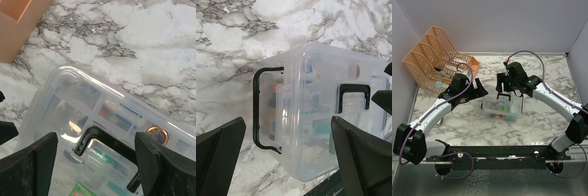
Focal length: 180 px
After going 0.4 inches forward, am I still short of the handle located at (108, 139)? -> yes
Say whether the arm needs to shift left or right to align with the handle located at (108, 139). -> right
